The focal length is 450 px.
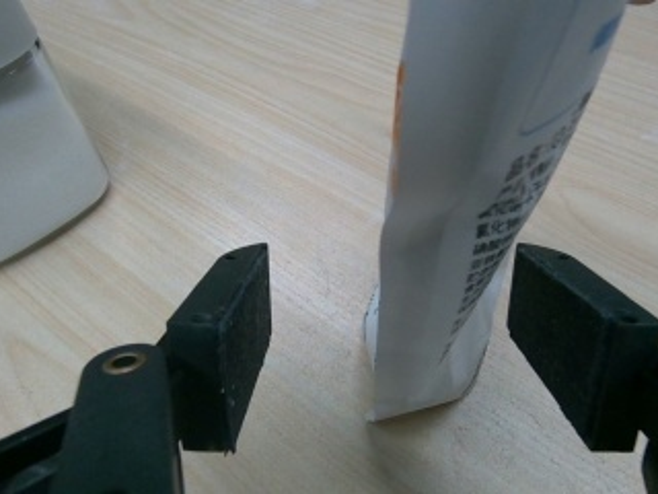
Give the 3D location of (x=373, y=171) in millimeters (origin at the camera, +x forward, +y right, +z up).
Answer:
(209, 21, 35)

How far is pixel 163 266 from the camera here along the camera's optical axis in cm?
17.8

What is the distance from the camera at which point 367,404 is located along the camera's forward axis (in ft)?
0.469

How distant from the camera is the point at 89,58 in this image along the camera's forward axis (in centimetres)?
27.1

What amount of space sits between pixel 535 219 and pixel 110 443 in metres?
0.183

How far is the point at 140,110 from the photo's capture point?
0.785 ft

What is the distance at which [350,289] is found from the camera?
0.169 meters

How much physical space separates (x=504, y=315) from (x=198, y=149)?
15.8cm

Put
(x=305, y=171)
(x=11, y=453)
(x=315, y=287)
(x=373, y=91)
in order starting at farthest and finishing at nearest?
(x=373, y=91) → (x=305, y=171) → (x=315, y=287) → (x=11, y=453)

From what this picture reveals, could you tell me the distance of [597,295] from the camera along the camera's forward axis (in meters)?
0.073

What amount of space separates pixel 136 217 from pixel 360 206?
0.312 feet

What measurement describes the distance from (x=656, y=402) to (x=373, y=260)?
11.9 cm

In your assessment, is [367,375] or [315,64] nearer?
[367,375]

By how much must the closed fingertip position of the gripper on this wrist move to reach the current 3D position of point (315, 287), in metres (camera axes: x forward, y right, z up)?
(0.059, -0.020, -0.009)

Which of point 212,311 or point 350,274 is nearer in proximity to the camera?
point 212,311

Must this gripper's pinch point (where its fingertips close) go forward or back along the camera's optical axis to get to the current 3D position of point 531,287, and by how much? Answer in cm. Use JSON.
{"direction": "back", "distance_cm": 2.3}

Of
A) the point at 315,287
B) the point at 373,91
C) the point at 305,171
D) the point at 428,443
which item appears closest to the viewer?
the point at 428,443

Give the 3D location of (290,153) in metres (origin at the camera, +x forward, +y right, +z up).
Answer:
(0.217, -0.018, 0.045)

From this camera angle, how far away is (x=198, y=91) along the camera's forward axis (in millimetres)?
250

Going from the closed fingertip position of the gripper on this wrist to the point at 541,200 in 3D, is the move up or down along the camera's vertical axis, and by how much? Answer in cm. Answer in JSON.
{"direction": "up", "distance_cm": 2.7}

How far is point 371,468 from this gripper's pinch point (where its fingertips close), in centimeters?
6.2

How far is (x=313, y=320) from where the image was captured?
0.162m

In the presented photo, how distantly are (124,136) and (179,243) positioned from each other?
7.9 cm

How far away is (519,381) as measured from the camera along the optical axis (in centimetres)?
14.7

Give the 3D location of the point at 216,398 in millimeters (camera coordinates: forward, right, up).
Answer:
(70, -17, -23)
